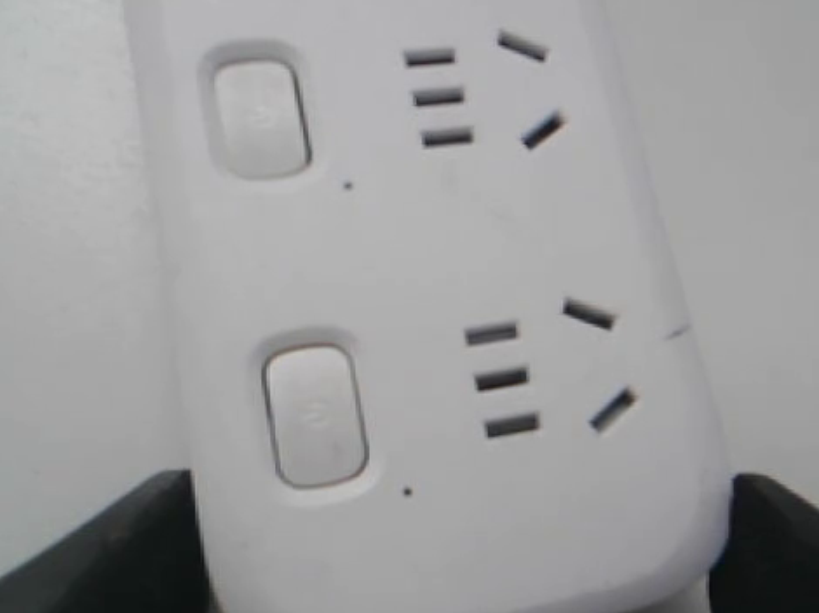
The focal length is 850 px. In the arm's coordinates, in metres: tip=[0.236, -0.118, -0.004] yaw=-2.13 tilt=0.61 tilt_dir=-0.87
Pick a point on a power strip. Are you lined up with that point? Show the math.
Power strip: pixel (457, 448)
Where the gripper would land, going straight down: (468, 573)
Offset right in the picture ≈ -0.008 m
Offset up in the picture ≈ 0.014 m
Picture right, in the arm's axes = (cos(yaw), sin(yaw)) = (cos(-2.13), sin(-2.13)) = (-0.531, -0.848)
Picture up, in the arm's axes = (-sin(yaw), cos(yaw)) = (0.848, -0.531)
Move = offset right * picture right + offset up * picture up = -0.008 * (-0.531, -0.848) + 0.014 * (0.848, -0.531) = (0.016, -0.001) m
Target = tip + move = (0.236, -0.118) + (0.016, -0.001) = (0.252, -0.119) m
Length of the move = sqrt(0.016^2 + (-0.001)^2) = 0.016 m
Lined up (within 0.02 m)? 0.016 < 0.02, so yes
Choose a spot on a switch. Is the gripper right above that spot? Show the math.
Switch: pixel (311, 382)
Where the gripper would land, going straight down: (468, 573)
Offset right in the picture ≈ -0.024 m
Offset up in the picture ≈ 0.022 m
Picture right, in the arm's axes = (cos(yaw), sin(yaw)) = (cos(-2.13), sin(-2.13)) = (-0.531, -0.848)
Picture up, in the arm's axes = (-sin(yaw), cos(yaw)) = (0.848, -0.531)
Move = offset right * picture right + offset up * picture up = -0.024 * (-0.531, -0.848) + 0.022 * (0.848, -0.531) = (0.031, 0.009) m
Target = tip + move = (0.236, -0.118) + (0.031, 0.009) = (0.267, -0.109) m
Length of the move = sqrt(0.031^2 + 0.009^2) = 0.032 m
Lined up (within 0.02 m)? 0.032 >= 0.02, so no
